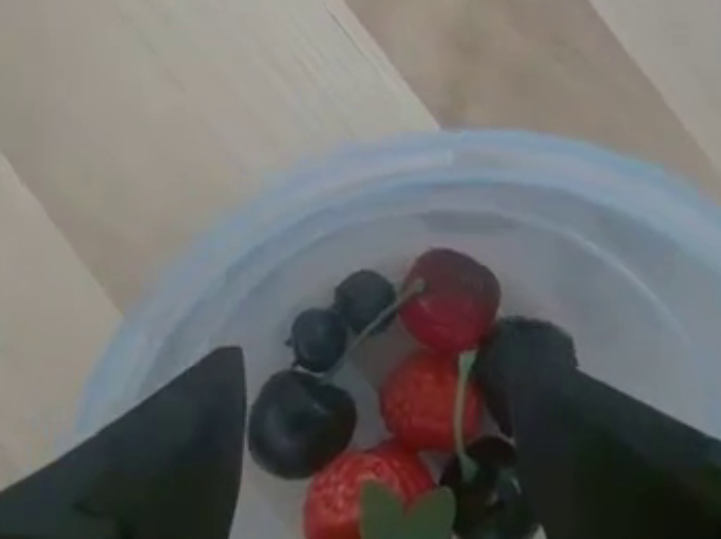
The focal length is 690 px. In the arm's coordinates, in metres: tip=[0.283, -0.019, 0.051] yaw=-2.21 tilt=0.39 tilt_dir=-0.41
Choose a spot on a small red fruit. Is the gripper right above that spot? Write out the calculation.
Small red fruit: pixel (418, 396)
Where the gripper would land: (391, 355)
Gap right in the picture ≈ 0.006 m
Gap up in the picture ≈ -0.008 m
Picture right, in the arm's axes = (cos(yaw), sin(yaw)) = (cos(-2.21), sin(-2.21)) = (-0.597, -0.803)
Picture up, in the arm's axes = (-sin(yaw), cos(yaw)) = (0.803, -0.597)
Move = gap right * picture right + gap up * picture up = 0.006 * (-0.597, -0.803) + (-0.008) * (0.803, -0.597) = (-0.010, 0.000) m
Target = tip + move = (0.283, -0.019) + (-0.010, 0.000) = (0.273, -0.019) m
Length of the move = sqrt((-0.010)^2 + 0.000^2) = 0.010 m
Lined up (within 0.02 m)? 0.010 < 0.02, so yes
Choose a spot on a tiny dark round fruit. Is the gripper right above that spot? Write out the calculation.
Tiny dark round fruit: pixel (300, 422)
Where the gripper would land: (391, 355)
Gap right in the picture ≈ -0.019 m
Gap up in the picture ≈ -0.013 m
Picture right, in the arm's axes = (cos(yaw), sin(yaw)) = (cos(-2.21), sin(-2.21)) = (-0.597, -0.803)
Picture up, in the arm's axes = (-sin(yaw), cos(yaw)) = (0.803, -0.597)
Move = gap right * picture right + gap up * picture up = -0.019 * (-0.597, -0.803) + (-0.013) * (0.803, -0.597) = (0.001, 0.023) m
Target = tip + move = (0.283, -0.019) + (0.001, 0.023) = (0.284, 0.004) m
Length of the move = sqrt(0.001^2 + 0.023^2) = 0.023 m
Lined up (within 0.02 m)? 0.023 >= 0.02, so no
